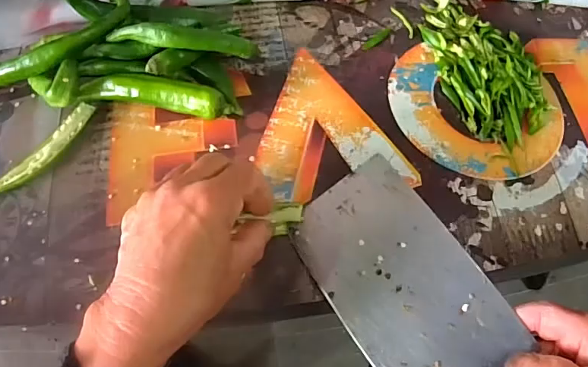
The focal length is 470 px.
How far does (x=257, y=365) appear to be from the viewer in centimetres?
94.3

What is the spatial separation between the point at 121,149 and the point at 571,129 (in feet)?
1.195

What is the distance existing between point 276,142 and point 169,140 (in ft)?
0.259

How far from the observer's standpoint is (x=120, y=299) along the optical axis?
0.218m

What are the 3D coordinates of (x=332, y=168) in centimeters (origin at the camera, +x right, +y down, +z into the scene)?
(2.7, -1.1, 32.7)

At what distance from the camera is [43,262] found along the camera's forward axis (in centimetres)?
29.5

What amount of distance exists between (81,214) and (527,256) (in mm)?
317

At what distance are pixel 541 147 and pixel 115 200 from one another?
327mm

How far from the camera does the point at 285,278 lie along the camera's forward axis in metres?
0.290

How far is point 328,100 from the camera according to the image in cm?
35.2

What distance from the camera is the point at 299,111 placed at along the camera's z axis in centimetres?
34.8

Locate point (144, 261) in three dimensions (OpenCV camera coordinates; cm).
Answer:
(-7.5, 3.9, 22.4)

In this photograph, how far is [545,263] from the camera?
0.294 m

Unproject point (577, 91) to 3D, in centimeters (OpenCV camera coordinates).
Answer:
(25.6, -8.4, 35.8)

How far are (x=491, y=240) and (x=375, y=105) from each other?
0.435 feet

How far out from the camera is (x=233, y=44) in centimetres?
34.1

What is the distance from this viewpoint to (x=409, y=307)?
0.263 meters
